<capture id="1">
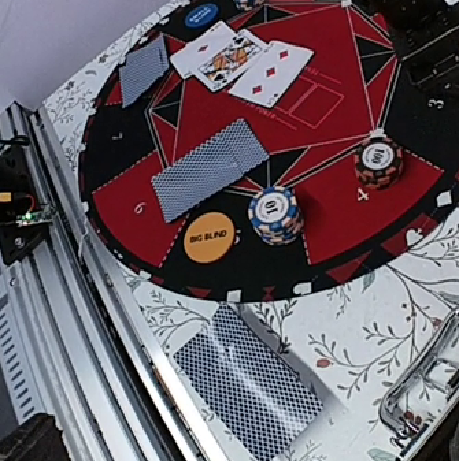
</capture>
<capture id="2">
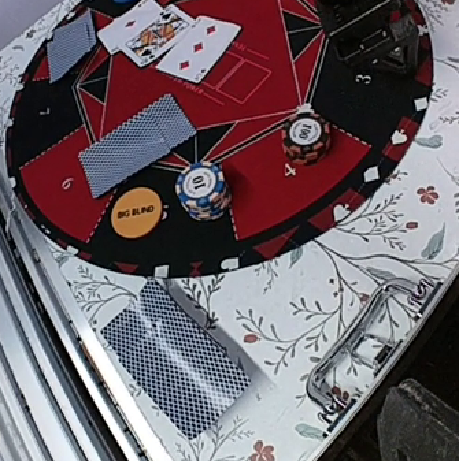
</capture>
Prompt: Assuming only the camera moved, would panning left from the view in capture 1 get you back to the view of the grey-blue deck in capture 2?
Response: no

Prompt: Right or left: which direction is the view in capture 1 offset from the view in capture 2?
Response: left

